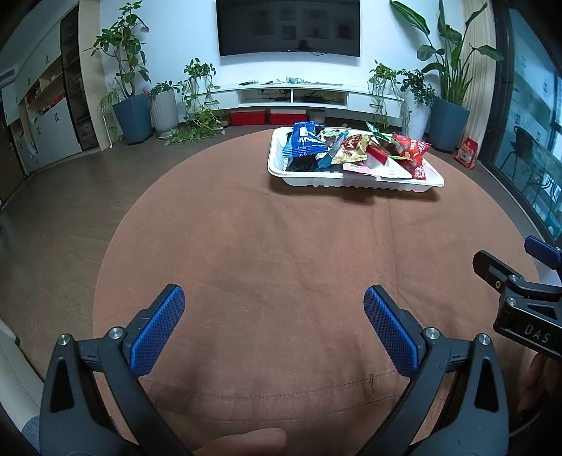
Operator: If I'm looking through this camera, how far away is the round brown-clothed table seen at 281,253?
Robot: Relative to the camera, the round brown-clothed table seen at 281,253 sits at a depth of 195 mm.
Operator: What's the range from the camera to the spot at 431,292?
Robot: The spot at 431,292 is at a depth of 151 mm.
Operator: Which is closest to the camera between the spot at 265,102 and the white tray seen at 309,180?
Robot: Of the white tray seen at 309,180 and the spot at 265,102, the one nearer the lens is the white tray seen at 309,180.
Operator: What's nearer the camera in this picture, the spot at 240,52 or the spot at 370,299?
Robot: Between the spot at 240,52 and the spot at 370,299, the one that comes first in depth is the spot at 370,299.
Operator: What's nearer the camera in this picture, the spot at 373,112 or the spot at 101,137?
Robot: Of the spot at 373,112 and the spot at 101,137, nearest the camera position is the spot at 373,112.
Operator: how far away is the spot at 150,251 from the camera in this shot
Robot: The photo places the spot at 150,251 at a depth of 198 mm.
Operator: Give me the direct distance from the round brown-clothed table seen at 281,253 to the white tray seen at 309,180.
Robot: The round brown-clothed table seen at 281,253 and the white tray seen at 309,180 sit about 111 mm from each other.
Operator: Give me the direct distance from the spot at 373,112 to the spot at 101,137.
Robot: Going straight from the spot at 373,112 to the spot at 101,137 covers 2850 mm.
